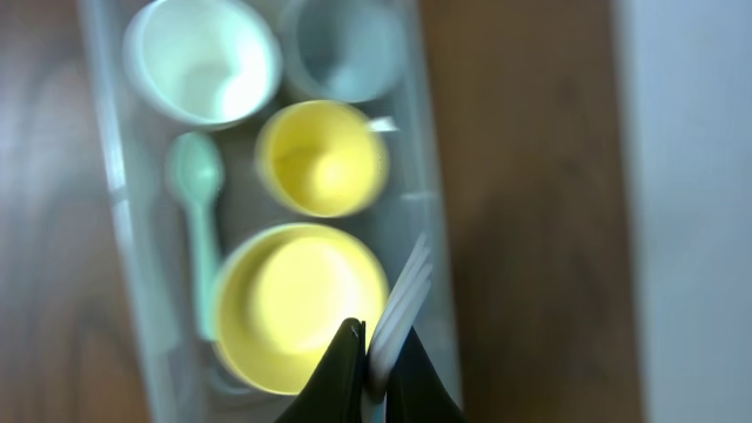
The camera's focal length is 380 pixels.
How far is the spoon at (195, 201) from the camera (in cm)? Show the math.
Real span ≈ 14.7 cm
Edges: (195, 133), (195, 321)
Span in pixels = 321 - 133 = 188 px
Distance from the camera = focal length · real span / span in pixels = 380 · 14.7 / 188 = 29.7 cm
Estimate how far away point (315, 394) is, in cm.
6.3
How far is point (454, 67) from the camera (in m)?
0.378
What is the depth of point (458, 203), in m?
0.379
